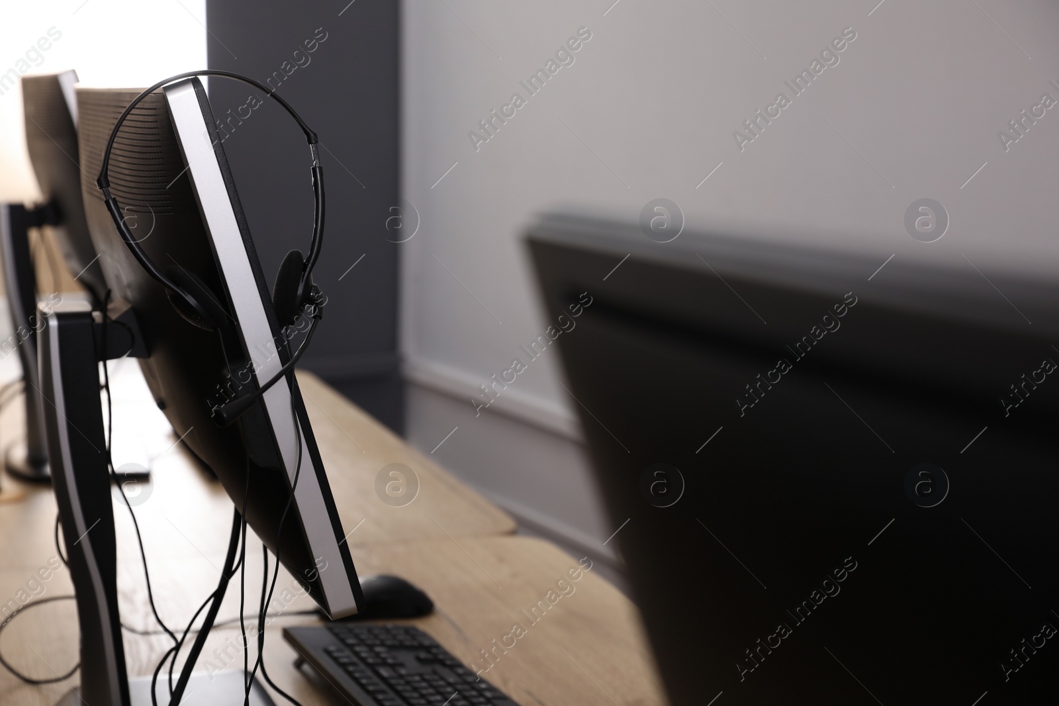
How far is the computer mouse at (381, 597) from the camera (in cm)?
203.7
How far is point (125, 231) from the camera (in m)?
1.696
